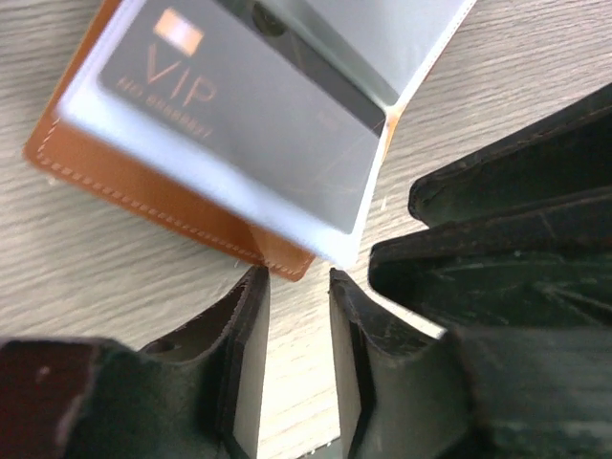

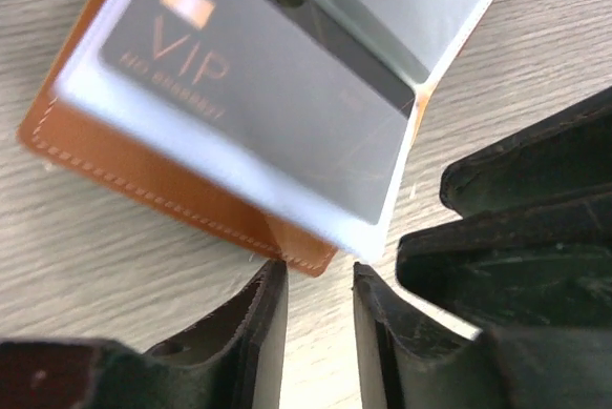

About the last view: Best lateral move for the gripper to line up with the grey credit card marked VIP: left.
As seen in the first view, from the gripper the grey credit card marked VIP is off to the left.
